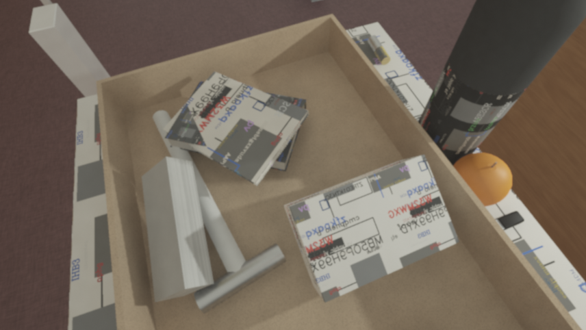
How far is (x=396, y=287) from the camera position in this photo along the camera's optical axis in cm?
37.3

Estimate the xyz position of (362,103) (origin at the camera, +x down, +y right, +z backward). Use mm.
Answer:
(-104, 118, -523)

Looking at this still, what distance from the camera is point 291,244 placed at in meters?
0.405

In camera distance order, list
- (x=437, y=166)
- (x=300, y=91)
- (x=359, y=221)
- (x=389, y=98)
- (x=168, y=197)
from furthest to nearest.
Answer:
(x=300, y=91) > (x=389, y=98) > (x=437, y=166) > (x=168, y=197) > (x=359, y=221)

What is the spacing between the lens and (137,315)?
13.03 inches

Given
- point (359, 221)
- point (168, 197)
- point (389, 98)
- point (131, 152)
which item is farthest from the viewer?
point (131, 152)

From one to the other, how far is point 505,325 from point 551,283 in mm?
84

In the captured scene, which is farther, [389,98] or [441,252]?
[389,98]

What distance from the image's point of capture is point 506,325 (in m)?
0.347

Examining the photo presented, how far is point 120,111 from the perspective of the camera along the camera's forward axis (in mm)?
515

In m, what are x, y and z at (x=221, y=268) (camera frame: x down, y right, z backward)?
(0.131, -0.091, -0.393)

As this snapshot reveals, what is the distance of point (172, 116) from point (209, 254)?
10.03 inches

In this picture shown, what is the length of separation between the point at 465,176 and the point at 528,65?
0.483 ft

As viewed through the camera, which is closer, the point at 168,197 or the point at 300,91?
the point at 168,197

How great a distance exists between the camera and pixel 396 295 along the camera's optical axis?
368 mm

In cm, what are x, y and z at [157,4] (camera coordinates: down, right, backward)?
(-122.9, -103.9, -236.4)

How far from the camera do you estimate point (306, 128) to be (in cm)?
50.2

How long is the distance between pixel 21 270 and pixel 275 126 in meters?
1.578

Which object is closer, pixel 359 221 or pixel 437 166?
pixel 359 221

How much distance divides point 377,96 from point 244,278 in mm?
322

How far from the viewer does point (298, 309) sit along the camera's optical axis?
1.197 feet

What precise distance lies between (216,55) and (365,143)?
282 mm

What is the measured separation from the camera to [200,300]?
350 mm
